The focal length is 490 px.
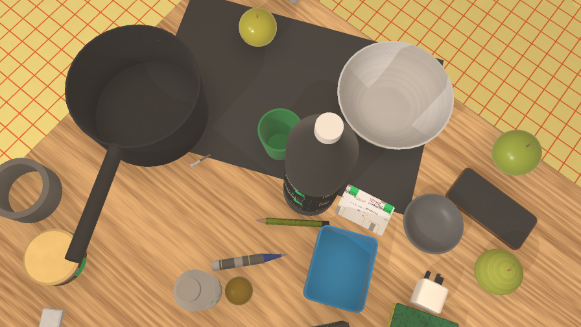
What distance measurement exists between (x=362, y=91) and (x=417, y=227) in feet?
0.820

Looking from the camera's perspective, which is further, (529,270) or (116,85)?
(116,85)

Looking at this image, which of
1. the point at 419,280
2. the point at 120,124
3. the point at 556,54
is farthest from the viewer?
the point at 556,54

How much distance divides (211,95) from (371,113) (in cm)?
28.0

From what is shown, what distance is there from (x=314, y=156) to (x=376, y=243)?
0.263 meters

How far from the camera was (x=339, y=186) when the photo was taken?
2.052 feet

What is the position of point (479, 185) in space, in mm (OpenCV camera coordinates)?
(315, 36, 812)

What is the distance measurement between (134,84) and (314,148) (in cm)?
44.5

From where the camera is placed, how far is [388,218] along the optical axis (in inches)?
31.47

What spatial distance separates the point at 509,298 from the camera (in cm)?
77.2

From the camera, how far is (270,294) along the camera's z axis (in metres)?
0.763

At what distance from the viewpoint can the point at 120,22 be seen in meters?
1.589

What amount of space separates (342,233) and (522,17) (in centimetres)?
126.2

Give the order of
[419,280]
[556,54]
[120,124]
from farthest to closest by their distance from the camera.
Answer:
[556,54]
[120,124]
[419,280]

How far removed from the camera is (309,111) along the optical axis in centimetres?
84.6

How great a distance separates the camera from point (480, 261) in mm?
745

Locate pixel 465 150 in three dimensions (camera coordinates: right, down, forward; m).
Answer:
(0.301, -0.023, 0.836)

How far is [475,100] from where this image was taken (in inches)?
61.09

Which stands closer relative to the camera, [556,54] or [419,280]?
[419,280]

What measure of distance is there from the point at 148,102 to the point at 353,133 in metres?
0.414

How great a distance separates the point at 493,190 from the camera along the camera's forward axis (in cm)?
81.0

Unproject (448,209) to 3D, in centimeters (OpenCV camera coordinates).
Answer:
(25.7, 7.4, 79.2)
